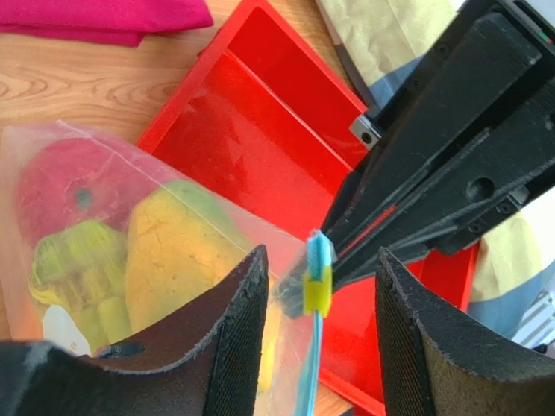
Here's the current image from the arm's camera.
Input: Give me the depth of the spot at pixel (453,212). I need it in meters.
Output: About 0.166 meters.
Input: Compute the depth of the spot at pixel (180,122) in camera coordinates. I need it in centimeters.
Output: About 48.6 centimeters.
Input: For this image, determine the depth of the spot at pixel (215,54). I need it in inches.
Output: About 17.0 inches.
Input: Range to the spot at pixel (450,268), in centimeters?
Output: About 63.7 centimeters.
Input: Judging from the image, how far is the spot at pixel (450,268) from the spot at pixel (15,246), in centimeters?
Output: About 50.3 centimeters.
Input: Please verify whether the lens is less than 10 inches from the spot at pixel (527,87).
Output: Yep.
